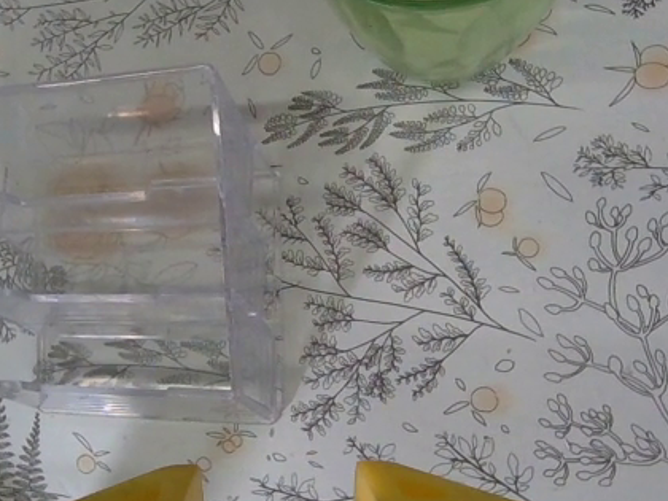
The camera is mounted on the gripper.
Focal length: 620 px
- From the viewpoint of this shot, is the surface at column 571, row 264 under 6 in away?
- Nope.
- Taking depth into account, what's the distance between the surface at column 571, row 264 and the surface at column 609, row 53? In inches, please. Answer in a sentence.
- The surface at column 571, row 264 and the surface at column 609, row 53 are 2.9 in apart.
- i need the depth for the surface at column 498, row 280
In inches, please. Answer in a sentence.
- The estimated depth of the surface at column 498, row 280 from the camera is 8.8 in.
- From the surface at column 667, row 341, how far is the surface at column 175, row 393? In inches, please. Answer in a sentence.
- The direct distance between the surface at column 667, row 341 and the surface at column 175, row 393 works out to 6.9 in.
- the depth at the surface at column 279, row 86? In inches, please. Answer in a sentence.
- In this image, the depth of the surface at column 279, row 86 is roughly 9.5 in.
